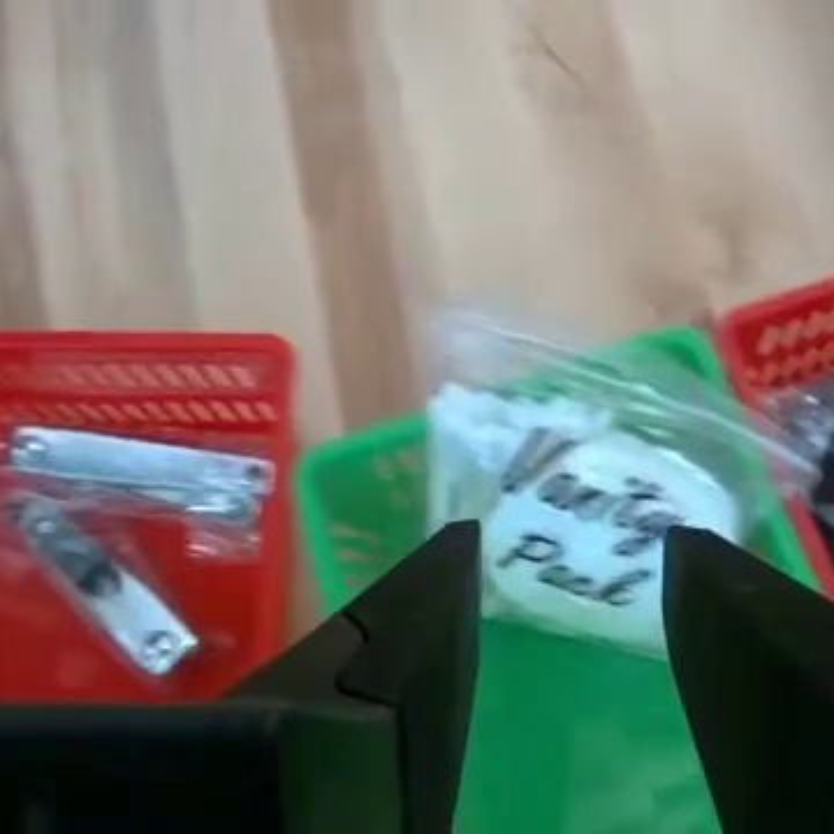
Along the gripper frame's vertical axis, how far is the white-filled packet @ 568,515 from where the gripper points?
You'd move 2.8 centimeters down.

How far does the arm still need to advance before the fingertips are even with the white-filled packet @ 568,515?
6.5 centimeters more.

